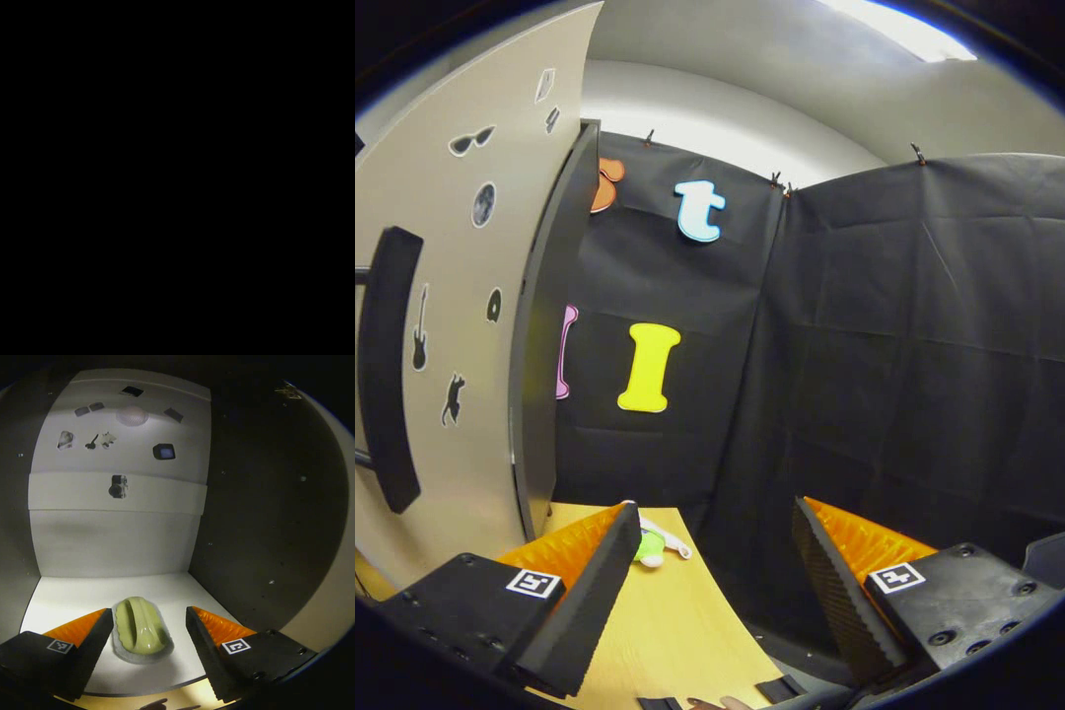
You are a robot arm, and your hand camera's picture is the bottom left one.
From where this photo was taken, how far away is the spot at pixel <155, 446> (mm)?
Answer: 253 mm
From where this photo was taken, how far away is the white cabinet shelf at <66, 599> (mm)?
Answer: 199 mm
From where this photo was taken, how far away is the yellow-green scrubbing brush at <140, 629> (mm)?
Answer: 151 mm
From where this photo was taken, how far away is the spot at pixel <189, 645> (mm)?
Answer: 163 mm
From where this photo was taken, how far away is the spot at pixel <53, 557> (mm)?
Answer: 233 mm
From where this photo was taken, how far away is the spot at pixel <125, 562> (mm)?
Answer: 307 mm
